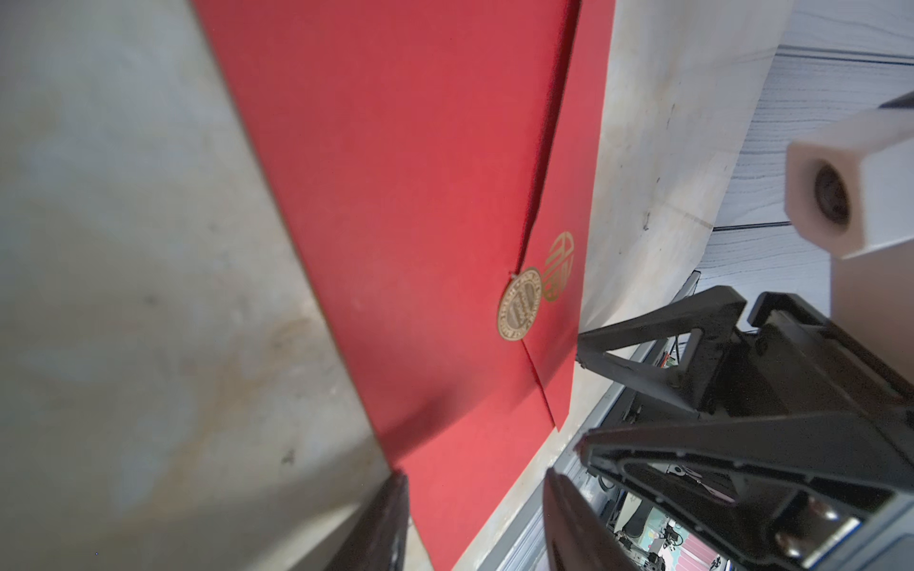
### Wrist camera view: which way, up or down, to aim the gripper at the red envelope at <420, 113>? Reply in plain English.
Judging by the wrist camera, the tool tip reaches alignment with the red envelope at <420, 113> by moving up.

### need to line up on the gold emblem at <519, 306>, how much each way
Reply in plain English.
Along its own axes, the gripper should go toward the gold emblem at <519, 306> by 1.7 cm right and 3.8 cm up.

### Which way, and how far, should the hand shift sideways to be centered on the red envelope at <420, 113>? Reply in plain English.
Measured sideways from the fingers, the position of the red envelope at <420, 113> is 0.9 cm left.

